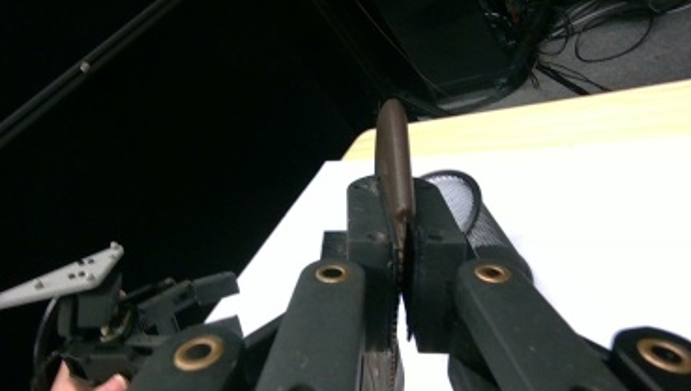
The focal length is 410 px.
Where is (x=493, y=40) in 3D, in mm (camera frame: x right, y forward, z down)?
(562, 1509, -590)

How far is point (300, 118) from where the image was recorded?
60.38 inches

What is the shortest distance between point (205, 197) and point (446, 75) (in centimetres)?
108.2

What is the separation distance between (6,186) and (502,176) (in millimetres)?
1118

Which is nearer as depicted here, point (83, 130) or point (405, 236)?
point (405, 236)

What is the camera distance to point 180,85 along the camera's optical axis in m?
1.22

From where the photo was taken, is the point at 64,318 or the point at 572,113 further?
the point at 572,113

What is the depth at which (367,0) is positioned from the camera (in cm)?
145.2

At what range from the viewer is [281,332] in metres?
0.06

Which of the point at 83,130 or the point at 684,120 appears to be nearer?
the point at 684,120

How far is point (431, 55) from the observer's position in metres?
1.63

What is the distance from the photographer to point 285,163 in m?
1.50

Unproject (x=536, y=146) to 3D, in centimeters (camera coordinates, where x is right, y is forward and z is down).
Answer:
(19.1, 40.1, -4.9)

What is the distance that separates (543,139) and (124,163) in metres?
1.09

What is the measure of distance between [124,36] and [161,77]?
0.466 ft

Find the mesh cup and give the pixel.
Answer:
(465,206)

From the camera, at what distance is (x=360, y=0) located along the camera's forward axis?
4.666ft

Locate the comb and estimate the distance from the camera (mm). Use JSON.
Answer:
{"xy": [394, 161], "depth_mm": 96}

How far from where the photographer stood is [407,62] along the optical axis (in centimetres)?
151.6
